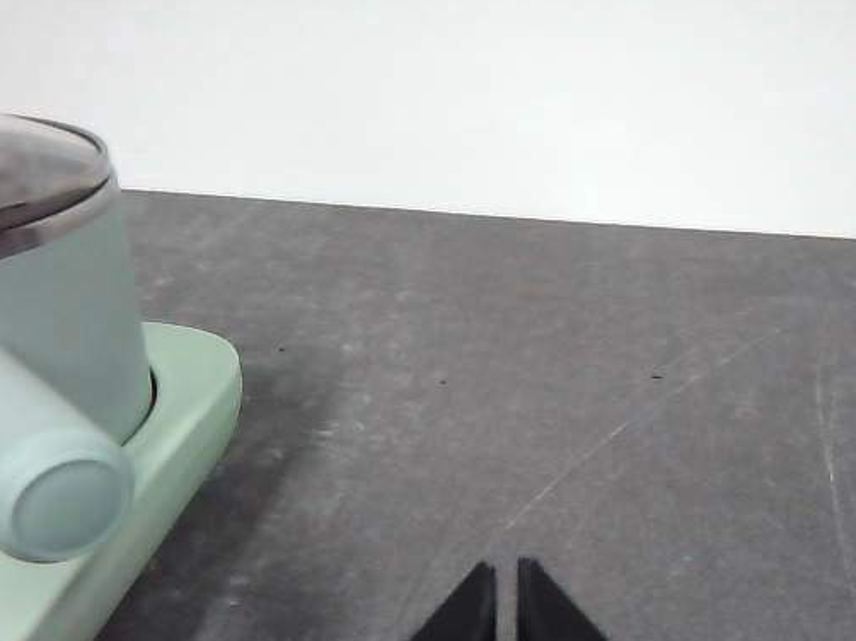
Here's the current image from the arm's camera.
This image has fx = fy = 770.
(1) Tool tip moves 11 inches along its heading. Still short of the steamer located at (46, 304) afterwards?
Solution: No
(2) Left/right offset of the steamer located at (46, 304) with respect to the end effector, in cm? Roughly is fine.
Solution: About 14 centimetres left, I think.
